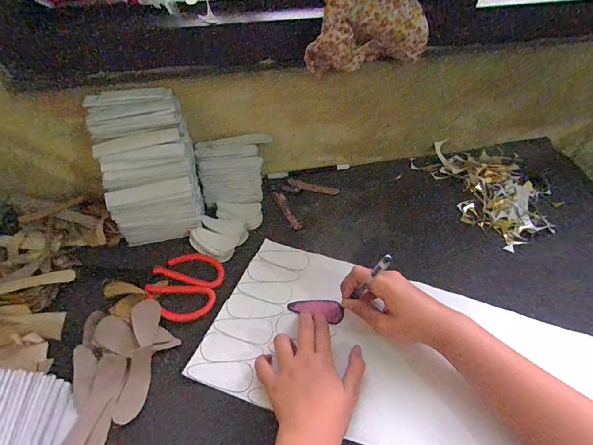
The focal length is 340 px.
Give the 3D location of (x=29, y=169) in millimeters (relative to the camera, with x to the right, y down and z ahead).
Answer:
(-385, -77, 484)

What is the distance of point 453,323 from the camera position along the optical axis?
1.200 ft

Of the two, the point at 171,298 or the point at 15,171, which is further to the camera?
the point at 15,171

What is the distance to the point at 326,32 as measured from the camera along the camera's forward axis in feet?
1.265

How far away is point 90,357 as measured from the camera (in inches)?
14.90

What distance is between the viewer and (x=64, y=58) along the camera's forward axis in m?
0.421

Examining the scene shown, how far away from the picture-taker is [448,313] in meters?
0.370

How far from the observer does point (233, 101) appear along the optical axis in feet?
1.620

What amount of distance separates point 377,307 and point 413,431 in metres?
0.129

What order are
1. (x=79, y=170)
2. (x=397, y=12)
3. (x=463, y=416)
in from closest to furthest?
(x=463, y=416)
(x=397, y=12)
(x=79, y=170)

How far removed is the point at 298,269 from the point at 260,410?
18.0 cm

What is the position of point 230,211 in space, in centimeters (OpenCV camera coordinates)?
(-10.3, -1.8, 52.5)

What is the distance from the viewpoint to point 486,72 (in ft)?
1.848

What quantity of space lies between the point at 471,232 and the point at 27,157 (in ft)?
2.167

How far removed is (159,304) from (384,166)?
1.400 feet

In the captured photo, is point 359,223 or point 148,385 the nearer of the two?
point 148,385

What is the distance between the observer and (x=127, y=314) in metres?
0.408

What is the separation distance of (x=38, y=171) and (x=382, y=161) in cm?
54.4

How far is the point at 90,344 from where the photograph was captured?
38.7cm

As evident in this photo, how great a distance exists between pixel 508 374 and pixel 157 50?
0.561 metres

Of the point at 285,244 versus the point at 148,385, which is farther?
the point at 285,244

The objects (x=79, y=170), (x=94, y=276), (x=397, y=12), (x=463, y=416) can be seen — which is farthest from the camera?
(x=79, y=170)

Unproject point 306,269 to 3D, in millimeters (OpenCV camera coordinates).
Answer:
(14, 66, 472)
